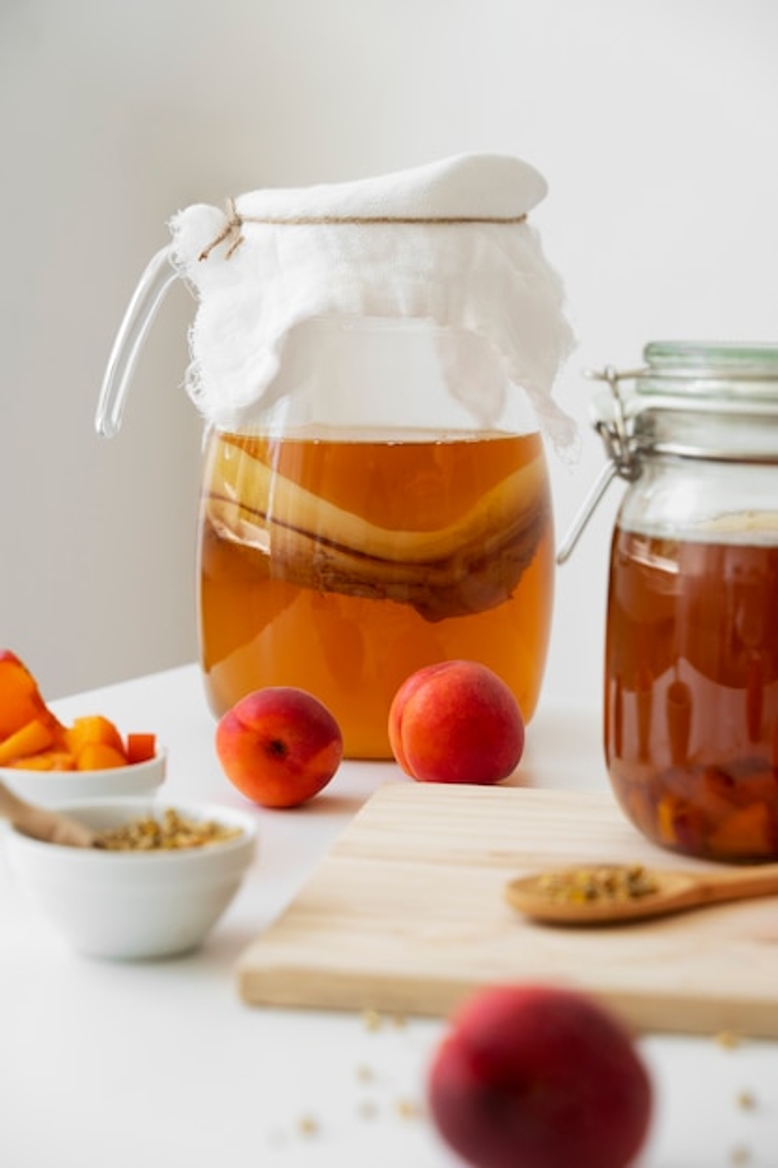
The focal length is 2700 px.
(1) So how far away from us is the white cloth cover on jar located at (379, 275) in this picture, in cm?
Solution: roughly 118.5 cm
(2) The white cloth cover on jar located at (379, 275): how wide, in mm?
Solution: roughly 167 mm
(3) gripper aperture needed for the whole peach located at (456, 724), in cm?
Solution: roughly 5.9 cm
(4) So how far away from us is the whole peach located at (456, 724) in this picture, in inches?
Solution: roughly 45.7 in
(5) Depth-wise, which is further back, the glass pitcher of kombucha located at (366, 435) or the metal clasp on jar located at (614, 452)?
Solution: the glass pitcher of kombucha
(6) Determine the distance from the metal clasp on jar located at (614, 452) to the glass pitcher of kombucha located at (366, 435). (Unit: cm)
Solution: roughly 19.1 cm
